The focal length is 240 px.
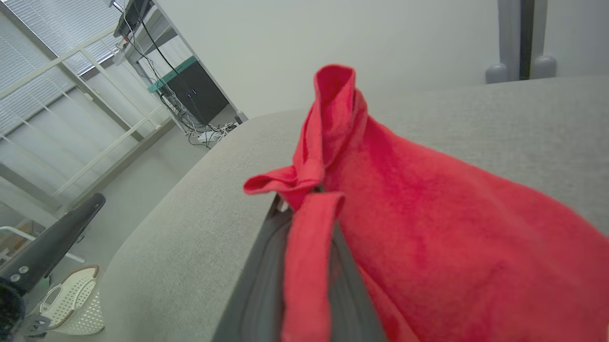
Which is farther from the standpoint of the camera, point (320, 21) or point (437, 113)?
point (320, 21)

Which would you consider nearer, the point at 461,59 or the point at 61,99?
the point at 461,59

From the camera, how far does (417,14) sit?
19.40 inches

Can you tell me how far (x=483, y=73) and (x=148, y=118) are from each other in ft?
9.859

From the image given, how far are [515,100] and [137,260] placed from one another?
1.720ft

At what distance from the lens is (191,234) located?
316 mm

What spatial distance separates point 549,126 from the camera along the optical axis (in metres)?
0.192

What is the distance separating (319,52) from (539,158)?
0.617 meters

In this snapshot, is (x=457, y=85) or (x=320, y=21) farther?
(x=320, y=21)

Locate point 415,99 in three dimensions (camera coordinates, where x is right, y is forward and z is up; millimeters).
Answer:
(156, 325, 94)

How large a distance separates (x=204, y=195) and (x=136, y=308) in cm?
17.0

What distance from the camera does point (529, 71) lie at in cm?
46.3

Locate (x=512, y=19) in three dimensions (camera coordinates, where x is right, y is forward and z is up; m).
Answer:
(0.394, 0.421, 0.278)

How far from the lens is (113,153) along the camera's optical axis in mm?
2358

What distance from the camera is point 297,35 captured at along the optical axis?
67.5 centimetres

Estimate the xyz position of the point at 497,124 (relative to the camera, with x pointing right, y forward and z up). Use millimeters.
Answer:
(186, 220, 41)

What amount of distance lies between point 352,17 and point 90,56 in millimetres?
2722

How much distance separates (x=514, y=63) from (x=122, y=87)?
9.846ft

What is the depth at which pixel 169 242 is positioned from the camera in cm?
32.9

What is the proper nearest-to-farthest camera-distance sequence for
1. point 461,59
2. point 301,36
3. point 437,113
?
point 437,113, point 461,59, point 301,36

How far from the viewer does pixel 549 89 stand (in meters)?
0.228

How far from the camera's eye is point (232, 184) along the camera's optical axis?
36.3cm

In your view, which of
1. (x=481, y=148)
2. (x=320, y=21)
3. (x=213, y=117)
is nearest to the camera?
(x=481, y=148)
